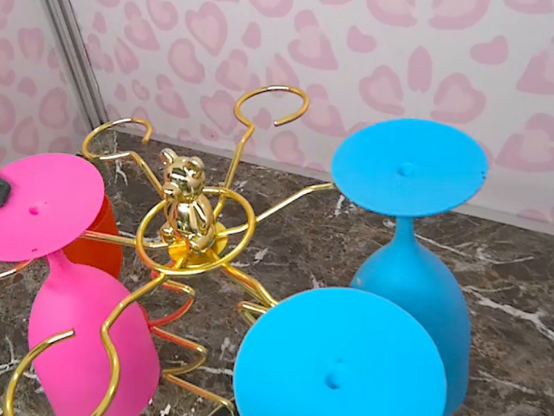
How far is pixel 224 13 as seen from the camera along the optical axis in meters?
0.74

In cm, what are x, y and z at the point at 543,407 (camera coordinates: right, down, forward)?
(23.1, 16.5, 52.2)

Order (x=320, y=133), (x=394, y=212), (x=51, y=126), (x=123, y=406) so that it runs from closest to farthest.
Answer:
1. (x=394, y=212)
2. (x=123, y=406)
3. (x=320, y=133)
4. (x=51, y=126)

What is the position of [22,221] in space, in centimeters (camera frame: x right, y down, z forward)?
(-13.4, 0.7, 26.5)

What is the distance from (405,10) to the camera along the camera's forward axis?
63.5cm

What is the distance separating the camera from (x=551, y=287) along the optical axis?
615 mm

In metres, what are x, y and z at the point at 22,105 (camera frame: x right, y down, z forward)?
(-0.441, -0.164, 0.873)

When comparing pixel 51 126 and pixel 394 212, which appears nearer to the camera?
pixel 394 212

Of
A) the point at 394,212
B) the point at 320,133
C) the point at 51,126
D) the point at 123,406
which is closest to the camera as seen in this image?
the point at 394,212

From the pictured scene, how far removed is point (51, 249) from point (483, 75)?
53.5 cm

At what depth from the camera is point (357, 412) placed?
7.80 inches

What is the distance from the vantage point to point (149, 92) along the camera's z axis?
0.91 meters

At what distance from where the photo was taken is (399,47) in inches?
26.13

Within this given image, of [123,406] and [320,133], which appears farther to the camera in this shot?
[320,133]

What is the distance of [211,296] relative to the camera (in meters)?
0.65

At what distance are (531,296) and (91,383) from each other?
47.7 cm

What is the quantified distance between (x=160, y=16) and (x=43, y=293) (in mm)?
583

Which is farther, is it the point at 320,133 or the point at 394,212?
the point at 320,133

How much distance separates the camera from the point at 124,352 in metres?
0.33

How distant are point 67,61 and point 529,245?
763 millimetres

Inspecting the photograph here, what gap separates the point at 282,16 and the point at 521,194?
1.182 feet

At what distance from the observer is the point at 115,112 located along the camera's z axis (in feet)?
3.23

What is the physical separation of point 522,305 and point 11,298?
609mm
